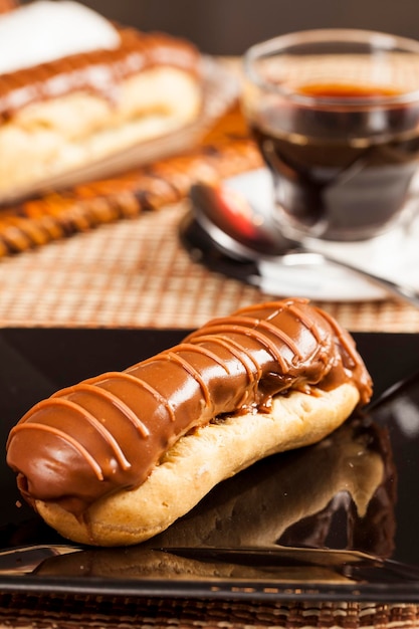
**Question:** Find the depth of the chocolate eclair at (x=185, y=422).
**Answer:** Roughly 45.5 cm.

**Question:** Quick one: is the chocolate eclair at (x=185, y=422) under 9 cm wide? Yes or no?
**Answer:** yes

